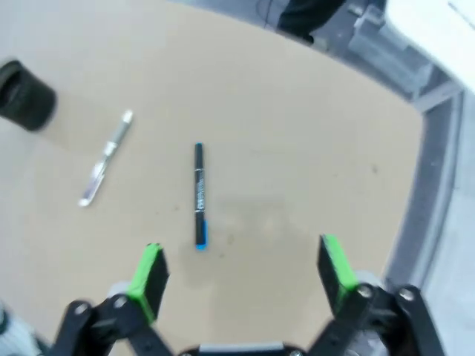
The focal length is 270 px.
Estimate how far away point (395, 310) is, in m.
0.080
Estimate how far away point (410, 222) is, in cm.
127.4
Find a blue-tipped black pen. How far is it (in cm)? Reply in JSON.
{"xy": [200, 233], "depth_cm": 31.9}
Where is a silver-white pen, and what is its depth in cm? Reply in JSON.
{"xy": [98, 173], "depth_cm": 32.6}
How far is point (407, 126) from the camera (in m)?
0.368
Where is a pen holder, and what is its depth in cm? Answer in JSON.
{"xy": [27, 99], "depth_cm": 26.8}
